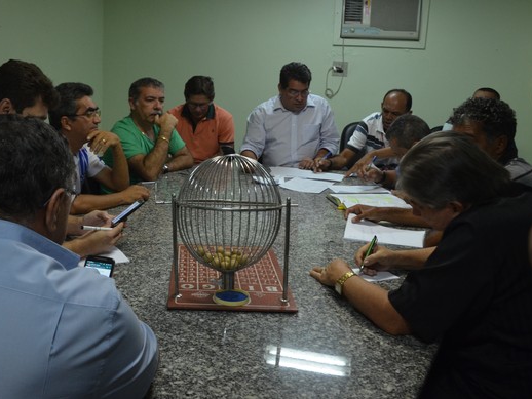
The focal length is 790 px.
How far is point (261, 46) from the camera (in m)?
5.40
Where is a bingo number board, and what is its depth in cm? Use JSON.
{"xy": [243, 280], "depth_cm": 221.9}
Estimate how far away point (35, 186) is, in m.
1.72
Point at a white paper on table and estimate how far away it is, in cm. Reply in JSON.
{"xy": [371, 199], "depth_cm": 314.9}
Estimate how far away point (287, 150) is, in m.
4.44
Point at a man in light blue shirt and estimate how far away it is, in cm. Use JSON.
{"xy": [292, 124], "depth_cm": 442.7}
